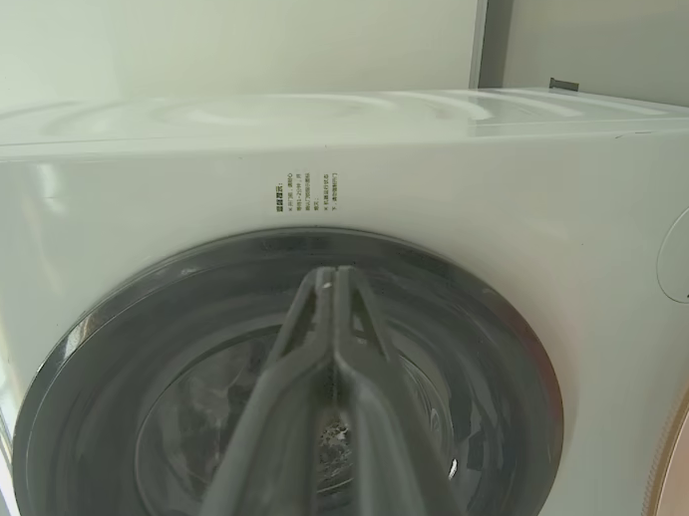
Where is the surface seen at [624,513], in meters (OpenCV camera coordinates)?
(0.331, 0.302, 0.557)

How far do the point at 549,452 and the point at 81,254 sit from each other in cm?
46.3

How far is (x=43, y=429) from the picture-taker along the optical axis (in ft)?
1.33

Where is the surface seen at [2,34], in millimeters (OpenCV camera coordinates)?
(-590, -386, 850)

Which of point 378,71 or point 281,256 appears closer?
point 281,256

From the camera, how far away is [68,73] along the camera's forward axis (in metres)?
0.89

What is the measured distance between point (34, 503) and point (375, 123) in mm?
467

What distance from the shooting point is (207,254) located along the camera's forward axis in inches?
15.07

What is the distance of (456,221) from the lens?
413 mm

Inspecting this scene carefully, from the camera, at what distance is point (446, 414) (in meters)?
0.47

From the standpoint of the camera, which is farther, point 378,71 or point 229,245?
point 378,71

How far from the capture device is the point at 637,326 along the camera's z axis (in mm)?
467

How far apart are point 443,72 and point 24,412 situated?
89.4cm

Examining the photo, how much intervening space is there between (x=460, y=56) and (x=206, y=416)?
0.83m

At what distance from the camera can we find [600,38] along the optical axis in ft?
2.41

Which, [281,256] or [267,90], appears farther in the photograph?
[267,90]

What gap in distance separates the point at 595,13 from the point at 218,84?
2.135 feet

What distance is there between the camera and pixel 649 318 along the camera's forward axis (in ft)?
1.53

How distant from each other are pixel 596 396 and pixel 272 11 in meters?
0.82

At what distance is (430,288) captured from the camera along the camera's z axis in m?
0.42

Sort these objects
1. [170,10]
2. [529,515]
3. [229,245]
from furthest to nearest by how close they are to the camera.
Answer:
[170,10] → [529,515] → [229,245]

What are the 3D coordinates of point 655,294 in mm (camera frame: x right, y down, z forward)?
(297, 34, 458)

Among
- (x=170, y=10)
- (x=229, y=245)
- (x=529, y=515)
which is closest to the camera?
(x=229, y=245)
